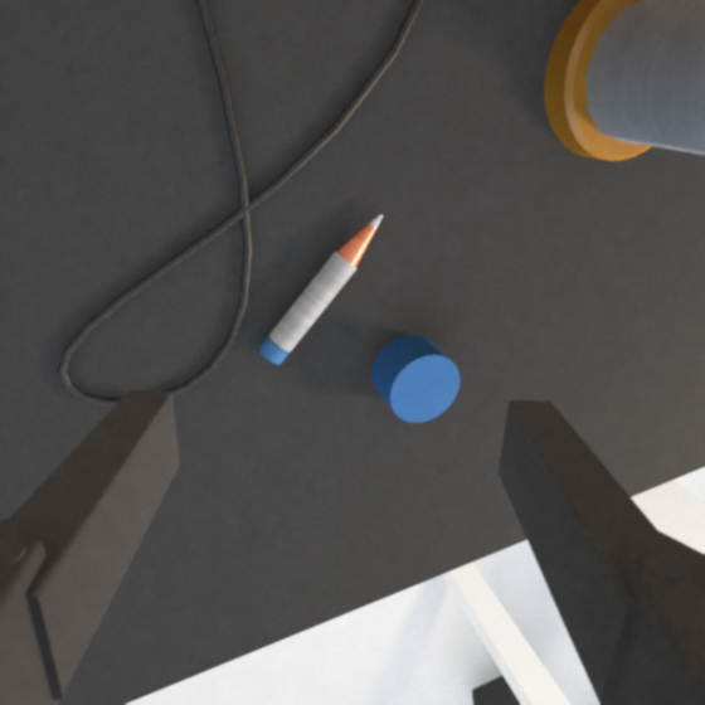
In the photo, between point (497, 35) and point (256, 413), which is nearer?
point (497, 35)

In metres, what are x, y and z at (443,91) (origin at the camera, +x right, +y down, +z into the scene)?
(0.047, -0.135, 0.282)

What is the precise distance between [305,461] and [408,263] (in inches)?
5.63

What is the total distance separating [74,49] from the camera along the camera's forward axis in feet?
0.733

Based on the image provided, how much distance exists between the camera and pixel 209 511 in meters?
0.347

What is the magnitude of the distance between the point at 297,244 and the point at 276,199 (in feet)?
0.086

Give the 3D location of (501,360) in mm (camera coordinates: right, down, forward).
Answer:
(102, 6, 376)

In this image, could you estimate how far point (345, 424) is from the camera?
354 millimetres

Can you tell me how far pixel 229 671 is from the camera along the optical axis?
1.533 metres

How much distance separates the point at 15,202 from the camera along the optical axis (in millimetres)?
239

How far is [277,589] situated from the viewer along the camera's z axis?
399 mm

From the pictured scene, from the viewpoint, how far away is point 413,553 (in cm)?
43.2

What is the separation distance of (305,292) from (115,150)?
0.366ft

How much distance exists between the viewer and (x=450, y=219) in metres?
0.315

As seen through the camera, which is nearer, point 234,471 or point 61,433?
point 61,433

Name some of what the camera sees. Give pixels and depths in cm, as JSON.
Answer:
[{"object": "marker", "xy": [316, 296], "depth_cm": 29.2}, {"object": "cylinder", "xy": [416, 378], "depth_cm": 32.0}]

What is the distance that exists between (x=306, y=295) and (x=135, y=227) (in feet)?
0.296
